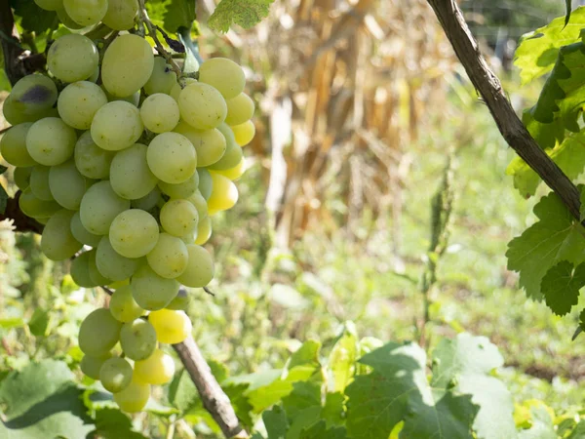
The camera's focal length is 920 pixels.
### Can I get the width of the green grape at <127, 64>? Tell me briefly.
roughly 0.019 meters

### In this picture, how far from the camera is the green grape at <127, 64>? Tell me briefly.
0.362 meters from the camera.

